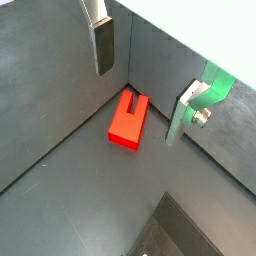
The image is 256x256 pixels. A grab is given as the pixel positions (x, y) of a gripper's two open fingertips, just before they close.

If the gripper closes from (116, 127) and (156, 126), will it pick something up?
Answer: No

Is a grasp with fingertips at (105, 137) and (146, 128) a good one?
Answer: Yes

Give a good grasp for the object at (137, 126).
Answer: [[112, 115], [147, 127]]

